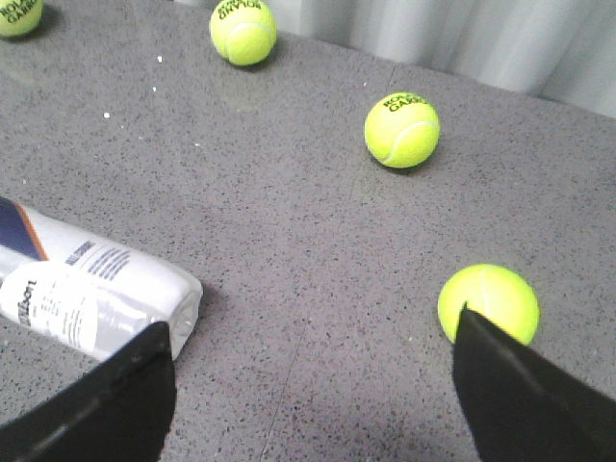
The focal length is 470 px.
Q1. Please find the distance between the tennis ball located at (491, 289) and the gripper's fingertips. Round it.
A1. About 0.23 m.

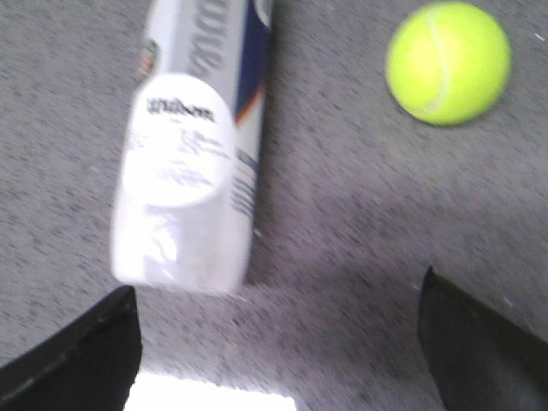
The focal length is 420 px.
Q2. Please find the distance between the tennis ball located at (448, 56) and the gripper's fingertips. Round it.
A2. About 0.18 m.

